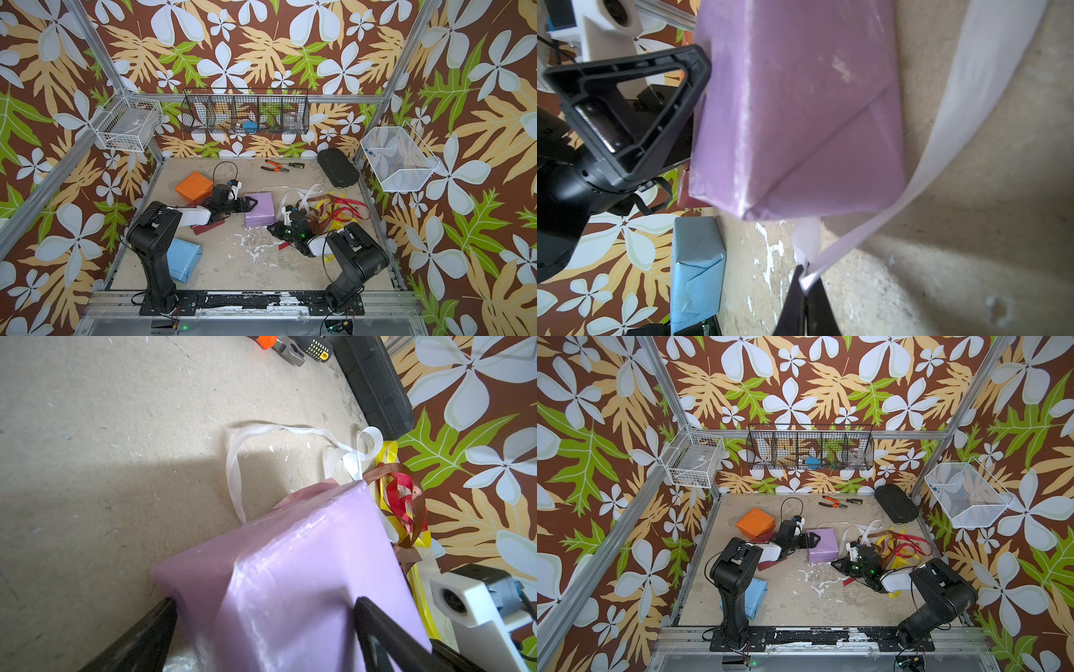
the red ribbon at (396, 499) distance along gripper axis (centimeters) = 28.4
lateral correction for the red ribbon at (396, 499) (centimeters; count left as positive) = -26.6
